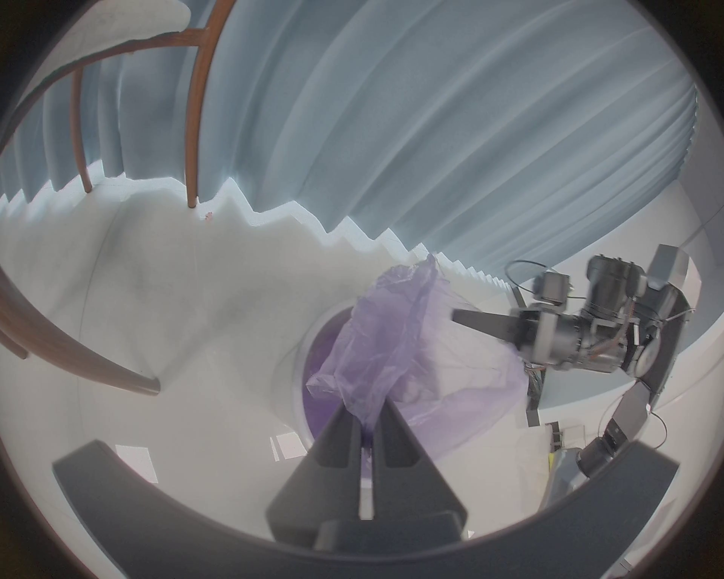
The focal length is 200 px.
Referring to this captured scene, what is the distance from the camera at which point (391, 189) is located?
54.1 centimetres

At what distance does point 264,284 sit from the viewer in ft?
1.400

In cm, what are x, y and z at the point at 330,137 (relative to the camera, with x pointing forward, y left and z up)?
(39.7, 7.6, 36.7)

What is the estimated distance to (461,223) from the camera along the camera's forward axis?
77.1 cm

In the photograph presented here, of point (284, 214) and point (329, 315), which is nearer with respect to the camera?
point (329, 315)

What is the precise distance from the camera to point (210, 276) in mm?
356

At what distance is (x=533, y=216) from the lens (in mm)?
746

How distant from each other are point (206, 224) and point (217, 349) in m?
0.302

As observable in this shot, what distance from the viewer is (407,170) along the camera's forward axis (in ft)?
1.600

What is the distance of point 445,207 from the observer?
2.071 ft

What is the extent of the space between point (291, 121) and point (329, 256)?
1.203 ft

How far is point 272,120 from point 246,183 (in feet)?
0.607

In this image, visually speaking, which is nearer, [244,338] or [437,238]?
[244,338]

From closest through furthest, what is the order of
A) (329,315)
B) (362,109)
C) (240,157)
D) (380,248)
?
(329,315)
(362,109)
(240,157)
(380,248)

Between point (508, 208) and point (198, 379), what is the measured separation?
3.543 feet

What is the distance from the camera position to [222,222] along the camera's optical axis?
0.416 metres

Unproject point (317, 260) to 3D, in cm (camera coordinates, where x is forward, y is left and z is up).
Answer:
(54.7, 12.7, 8.5)

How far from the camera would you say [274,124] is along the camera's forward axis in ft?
0.970

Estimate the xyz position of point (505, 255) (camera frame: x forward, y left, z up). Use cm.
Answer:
(112.0, -95.7, 23.1)

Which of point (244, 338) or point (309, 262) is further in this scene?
point (309, 262)

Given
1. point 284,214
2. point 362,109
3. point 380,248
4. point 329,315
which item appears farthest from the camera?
point 380,248

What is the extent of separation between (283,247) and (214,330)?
27.4 cm

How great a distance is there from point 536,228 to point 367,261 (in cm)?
101.1
